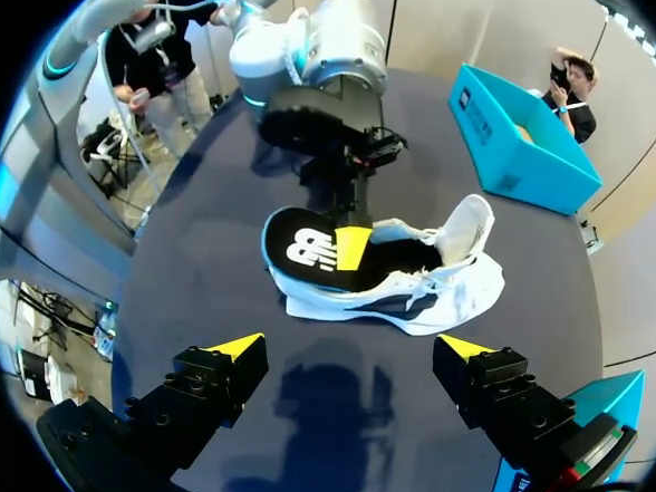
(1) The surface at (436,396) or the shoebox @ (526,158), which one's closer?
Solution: The surface at (436,396)
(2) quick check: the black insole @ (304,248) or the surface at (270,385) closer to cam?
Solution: The black insole @ (304,248)
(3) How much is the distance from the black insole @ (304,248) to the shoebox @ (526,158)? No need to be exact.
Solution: Roughly 0.39 m
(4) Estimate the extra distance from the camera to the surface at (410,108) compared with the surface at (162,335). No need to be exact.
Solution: Roughly 0.23 m
